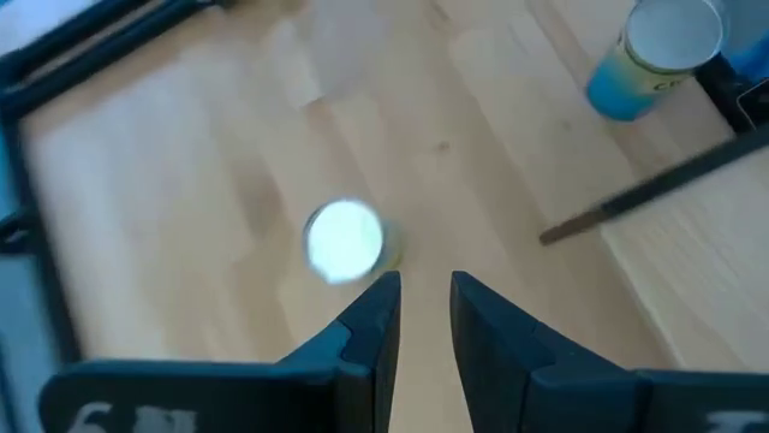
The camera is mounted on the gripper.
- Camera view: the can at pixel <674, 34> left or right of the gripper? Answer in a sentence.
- In the photo, the can at pixel <674, 34> is found to the right of the gripper.
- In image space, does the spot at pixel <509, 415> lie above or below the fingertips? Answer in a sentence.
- In the photo, the spot at pixel <509, 415> is below the fingertips.
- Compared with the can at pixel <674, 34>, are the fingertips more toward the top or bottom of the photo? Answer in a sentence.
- The fingertips are closer to the bottom edge than the can at pixel <674, 34>.
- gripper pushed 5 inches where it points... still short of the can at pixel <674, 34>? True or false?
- True.
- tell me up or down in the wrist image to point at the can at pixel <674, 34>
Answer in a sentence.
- To aim directly at the can at pixel <674, 34>, the end effector must shift, in its own camera frame, up.
